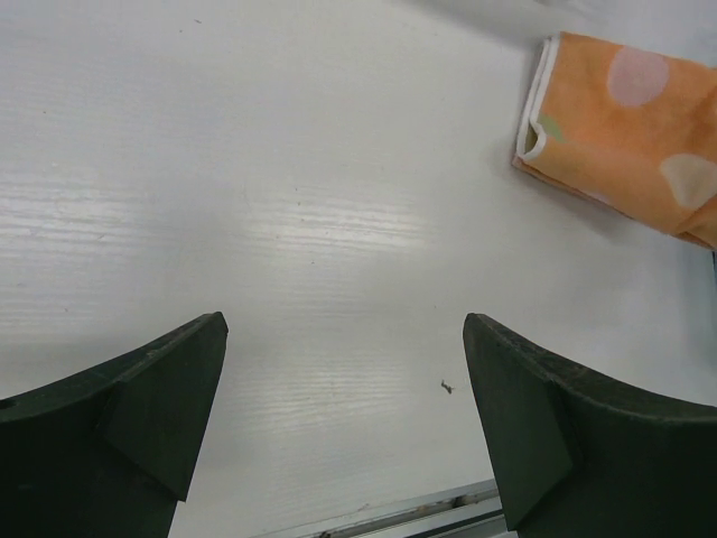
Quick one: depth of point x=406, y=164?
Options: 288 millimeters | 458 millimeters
288 millimeters

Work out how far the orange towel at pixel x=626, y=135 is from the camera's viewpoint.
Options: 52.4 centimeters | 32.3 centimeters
32.3 centimeters

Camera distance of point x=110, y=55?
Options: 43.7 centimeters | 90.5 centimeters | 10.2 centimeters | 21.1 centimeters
21.1 centimeters

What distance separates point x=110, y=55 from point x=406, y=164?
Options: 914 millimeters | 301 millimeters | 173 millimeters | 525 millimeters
173 millimeters

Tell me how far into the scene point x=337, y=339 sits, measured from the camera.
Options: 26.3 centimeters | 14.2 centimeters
26.3 centimeters

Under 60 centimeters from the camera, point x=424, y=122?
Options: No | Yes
Yes

